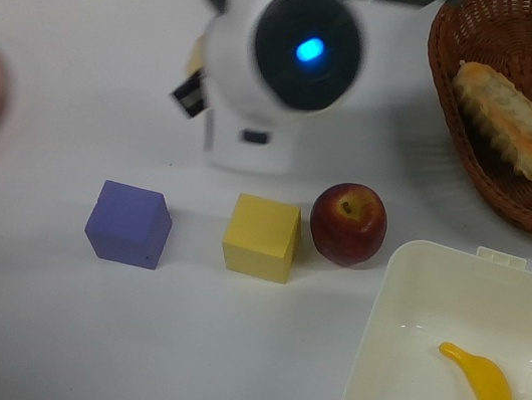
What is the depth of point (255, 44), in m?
0.513
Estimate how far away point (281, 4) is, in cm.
50.8
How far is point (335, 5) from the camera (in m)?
0.516
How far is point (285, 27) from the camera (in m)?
0.512
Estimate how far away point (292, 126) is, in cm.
66.9
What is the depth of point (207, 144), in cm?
66.3
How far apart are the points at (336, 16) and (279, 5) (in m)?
0.034
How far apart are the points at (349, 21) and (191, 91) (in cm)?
27.4
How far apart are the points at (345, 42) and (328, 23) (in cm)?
1.5
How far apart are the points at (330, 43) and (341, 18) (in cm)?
1.5
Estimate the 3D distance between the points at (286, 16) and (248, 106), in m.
0.072
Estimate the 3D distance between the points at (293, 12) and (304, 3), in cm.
0.8
